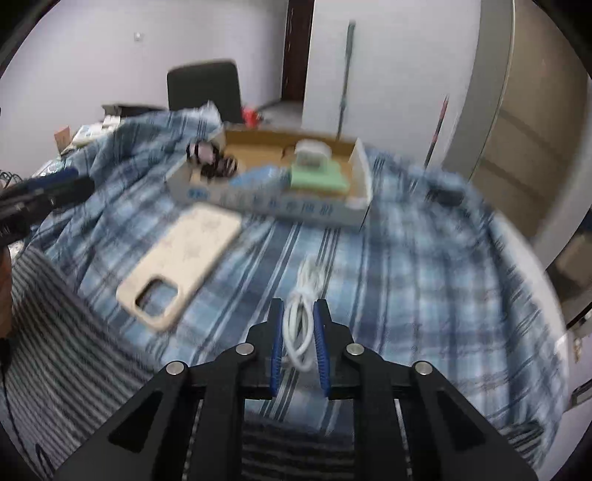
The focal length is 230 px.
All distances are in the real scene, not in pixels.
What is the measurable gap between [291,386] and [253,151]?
35.1 cm

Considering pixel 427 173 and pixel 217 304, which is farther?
pixel 427 173

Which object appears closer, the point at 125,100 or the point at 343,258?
the point at 343,258

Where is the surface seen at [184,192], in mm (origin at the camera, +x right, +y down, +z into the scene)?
(-131, -65, 243)

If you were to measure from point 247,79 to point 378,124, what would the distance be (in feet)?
7.48

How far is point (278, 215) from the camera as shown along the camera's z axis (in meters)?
0.25

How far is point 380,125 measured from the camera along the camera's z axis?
3.797ft

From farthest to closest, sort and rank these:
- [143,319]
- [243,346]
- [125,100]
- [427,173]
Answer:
[125,100], [427,173], [143,319], [243,346]

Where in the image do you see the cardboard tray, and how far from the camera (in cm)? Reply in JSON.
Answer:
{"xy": [281, 209], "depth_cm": 24.2}

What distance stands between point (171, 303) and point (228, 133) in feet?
1.04

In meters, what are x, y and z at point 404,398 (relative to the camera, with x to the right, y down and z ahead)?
(0.039, 0.054, 0.061)

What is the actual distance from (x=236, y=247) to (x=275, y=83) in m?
4.04

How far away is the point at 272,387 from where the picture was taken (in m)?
0.06

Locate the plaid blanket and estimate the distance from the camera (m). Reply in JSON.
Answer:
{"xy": [407, 277], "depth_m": 0.209}

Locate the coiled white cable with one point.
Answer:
(301, 315)

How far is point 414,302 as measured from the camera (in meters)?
0.19

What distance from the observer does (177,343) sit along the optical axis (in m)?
0.15

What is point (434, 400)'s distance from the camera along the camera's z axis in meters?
0.05

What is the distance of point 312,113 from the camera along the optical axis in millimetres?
1251

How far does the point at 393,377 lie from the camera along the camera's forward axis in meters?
0.07
